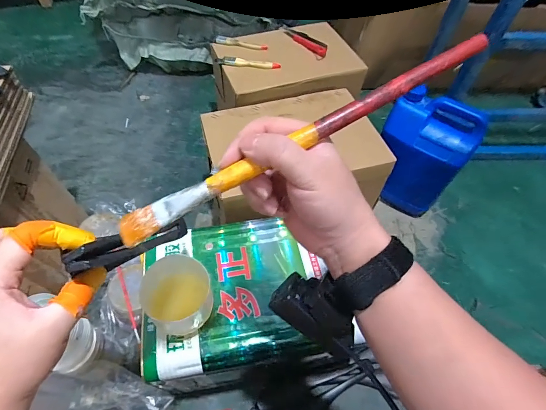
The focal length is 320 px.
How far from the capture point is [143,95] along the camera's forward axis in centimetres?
108.9

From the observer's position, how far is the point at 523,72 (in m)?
1.080

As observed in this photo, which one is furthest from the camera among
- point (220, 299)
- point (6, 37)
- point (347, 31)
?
point (6, 37)

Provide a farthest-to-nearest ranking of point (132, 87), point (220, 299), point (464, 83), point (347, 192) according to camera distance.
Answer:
1. point (132, 87)
2. point (464, 83)
3. point (220, 299)
4. point (347, 192)

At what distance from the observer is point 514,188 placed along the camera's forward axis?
971 mm

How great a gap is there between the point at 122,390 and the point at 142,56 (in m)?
1.032

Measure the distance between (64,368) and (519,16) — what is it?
133.3 centimetres

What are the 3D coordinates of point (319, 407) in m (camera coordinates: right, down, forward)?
(0.083, 0.367, 0.582)

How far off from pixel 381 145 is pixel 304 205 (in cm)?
49.8

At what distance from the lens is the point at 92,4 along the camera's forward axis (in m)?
0.961

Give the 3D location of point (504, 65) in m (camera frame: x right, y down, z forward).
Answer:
(0.771, -0.465, 1.115)

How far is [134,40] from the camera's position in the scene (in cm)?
112.0

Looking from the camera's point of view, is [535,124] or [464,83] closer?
[464,83]

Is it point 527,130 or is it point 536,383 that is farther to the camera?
point 527,130

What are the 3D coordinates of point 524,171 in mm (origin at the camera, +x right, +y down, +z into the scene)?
(716, -95, 960)

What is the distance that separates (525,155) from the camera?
0.957 meters

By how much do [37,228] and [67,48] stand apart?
1428 mm

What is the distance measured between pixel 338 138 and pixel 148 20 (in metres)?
0.847

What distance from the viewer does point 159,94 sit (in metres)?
1.102

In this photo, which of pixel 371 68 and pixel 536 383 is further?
pixel 371 68

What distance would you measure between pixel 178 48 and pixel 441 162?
0.914 metres

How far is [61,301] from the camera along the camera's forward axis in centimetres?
21.0

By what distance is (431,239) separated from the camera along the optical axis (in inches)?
32.82
